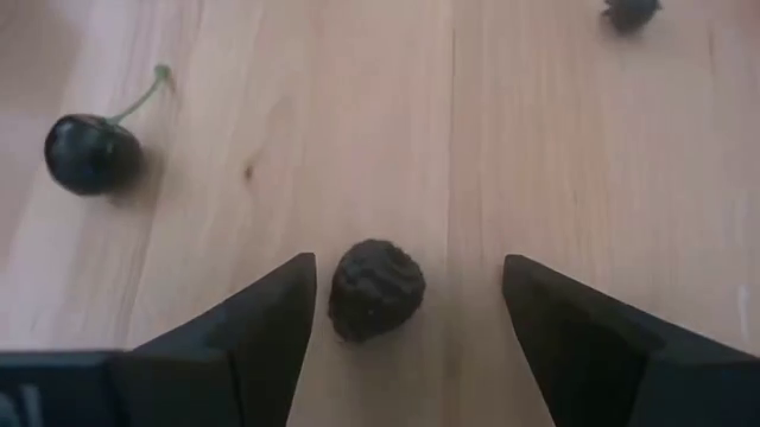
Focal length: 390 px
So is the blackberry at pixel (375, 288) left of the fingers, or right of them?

left

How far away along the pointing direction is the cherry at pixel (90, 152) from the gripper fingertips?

0.5 inches

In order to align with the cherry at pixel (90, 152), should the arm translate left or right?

left

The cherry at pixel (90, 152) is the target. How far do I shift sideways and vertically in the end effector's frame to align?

left: 3.7 inches, up: 1.3 inches

